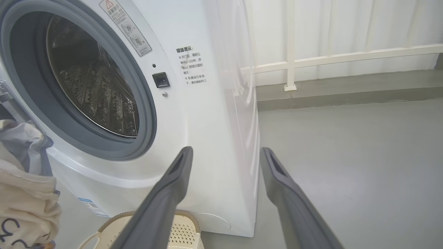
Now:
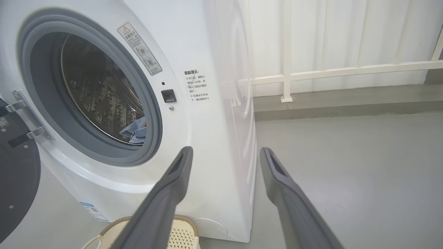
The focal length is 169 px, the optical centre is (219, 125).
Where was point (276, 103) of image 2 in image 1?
[279, 92]
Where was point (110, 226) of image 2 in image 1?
[110, 222]
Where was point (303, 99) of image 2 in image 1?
[307, 87]
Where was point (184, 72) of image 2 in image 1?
[177, 50]
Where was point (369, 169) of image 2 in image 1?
[378, 159]
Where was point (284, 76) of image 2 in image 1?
[288, 63]
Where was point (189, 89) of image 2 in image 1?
[183, 70]
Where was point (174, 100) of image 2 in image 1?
[167, 85]
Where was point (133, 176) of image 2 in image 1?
[129, 170]
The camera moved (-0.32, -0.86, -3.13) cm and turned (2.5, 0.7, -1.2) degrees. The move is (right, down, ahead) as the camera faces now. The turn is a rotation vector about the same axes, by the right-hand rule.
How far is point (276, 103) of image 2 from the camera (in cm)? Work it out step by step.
Match in image 1: (279, 92)
Lens distortion: small
With the camera's turn undone = (279, 92) rotated by (-2.5, -0.7, 1.2) degrees = (277, 101)
Parallax in y = 101 − 103 = -2 px, too small to triangulate
Depth by eye ≈ 104.1 cm
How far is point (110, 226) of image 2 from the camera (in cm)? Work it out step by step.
Match in image 1: (110, 222)
Lens distortion: small
With the camera's turn undone = (110, 222) rotated by (-2.5, -0.7, 1.2) degrees = (102, 230)
Parallax in x = 102 − 110 = -8 px, too small to triangulate
Depth by eye ≈ 45.1 cm
